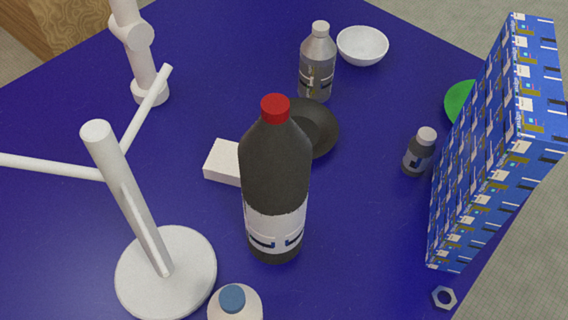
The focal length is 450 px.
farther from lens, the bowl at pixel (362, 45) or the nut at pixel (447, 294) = the bowl
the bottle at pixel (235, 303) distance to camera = 50 cm
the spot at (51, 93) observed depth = 88 cm
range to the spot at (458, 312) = 129 cm
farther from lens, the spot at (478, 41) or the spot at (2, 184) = the spot at (478, 41)
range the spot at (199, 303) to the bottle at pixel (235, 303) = 16 cm
